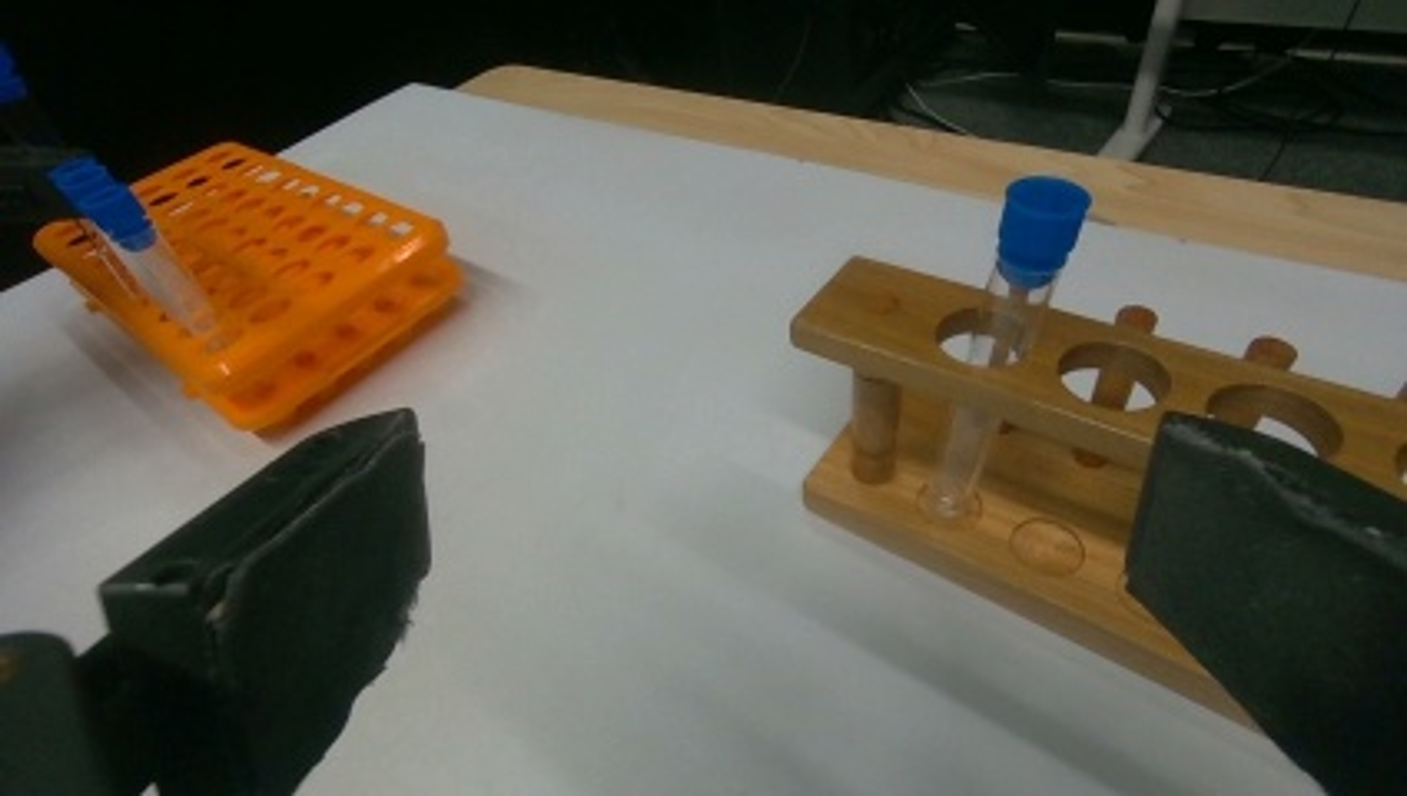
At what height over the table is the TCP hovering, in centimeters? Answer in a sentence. The tips are 12.4 cm up.
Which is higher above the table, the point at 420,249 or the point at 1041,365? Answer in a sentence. The point at 1041,365 is higher.
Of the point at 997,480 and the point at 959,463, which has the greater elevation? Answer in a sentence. It's the point at 959,463.
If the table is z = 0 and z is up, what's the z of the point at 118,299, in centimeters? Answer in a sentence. It's 4.8 cm up.
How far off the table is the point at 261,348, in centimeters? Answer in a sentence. It's 4.6 cm up.
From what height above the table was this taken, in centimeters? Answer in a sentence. The camera is at 20.8 cm.
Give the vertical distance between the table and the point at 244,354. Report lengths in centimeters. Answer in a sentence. It's 4.7 cm up.
